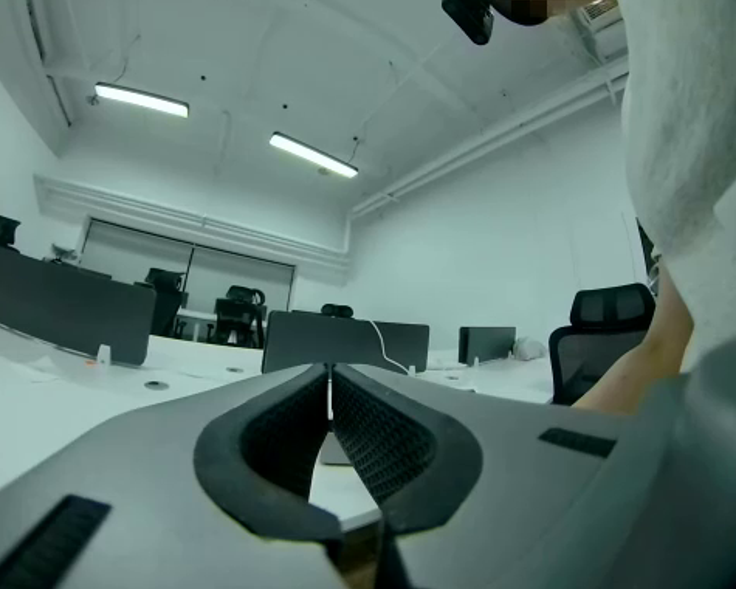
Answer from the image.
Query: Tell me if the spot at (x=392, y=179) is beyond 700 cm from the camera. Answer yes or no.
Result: no
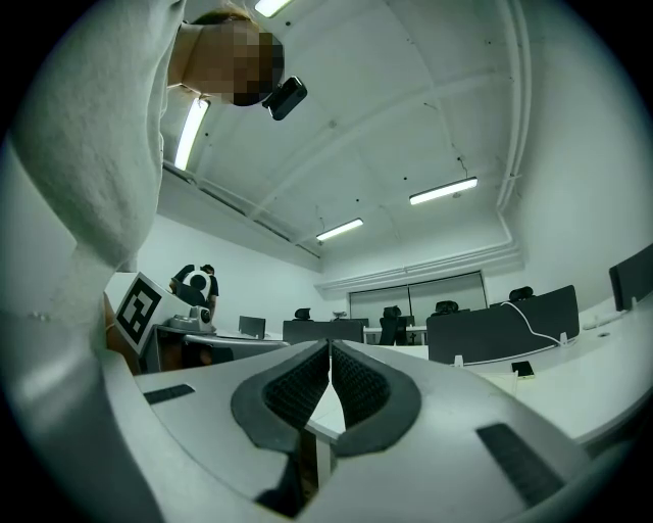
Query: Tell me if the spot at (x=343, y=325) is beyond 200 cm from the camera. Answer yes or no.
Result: no
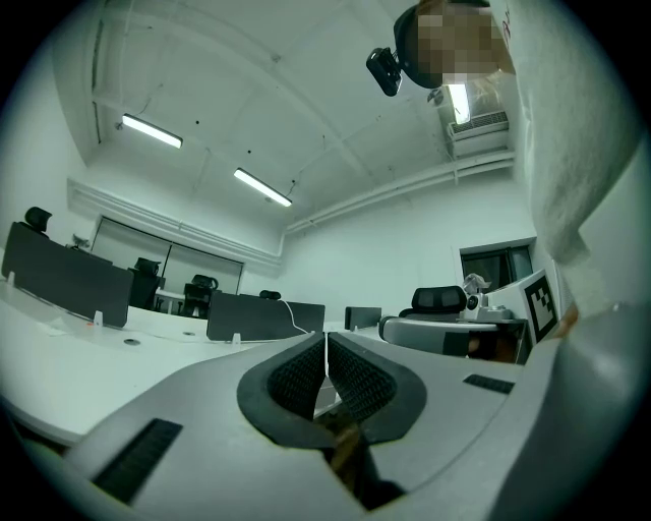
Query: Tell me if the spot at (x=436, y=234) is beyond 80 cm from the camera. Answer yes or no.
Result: yes
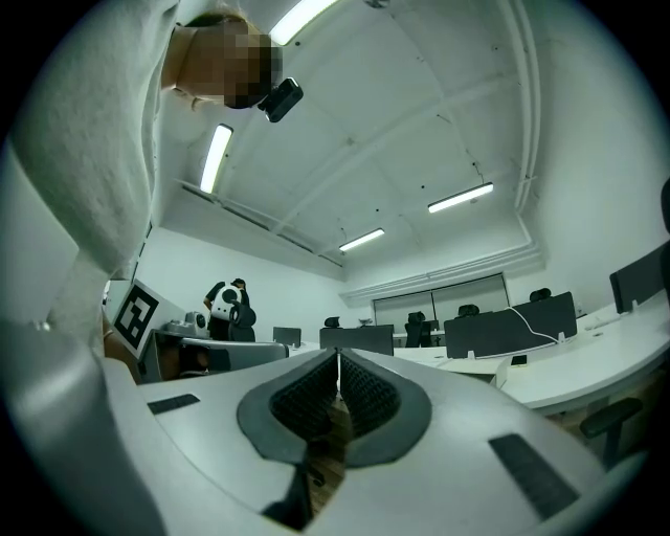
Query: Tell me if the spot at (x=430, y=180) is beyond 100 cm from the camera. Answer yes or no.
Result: yes
